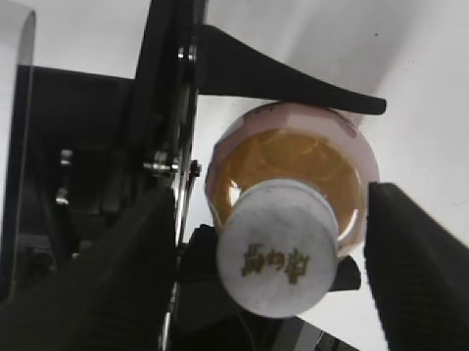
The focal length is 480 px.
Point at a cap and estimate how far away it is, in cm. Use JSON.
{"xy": [277, 243], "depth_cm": 11.5}
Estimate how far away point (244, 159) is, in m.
0.158
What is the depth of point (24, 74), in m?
0.109
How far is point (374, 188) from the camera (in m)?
0.113
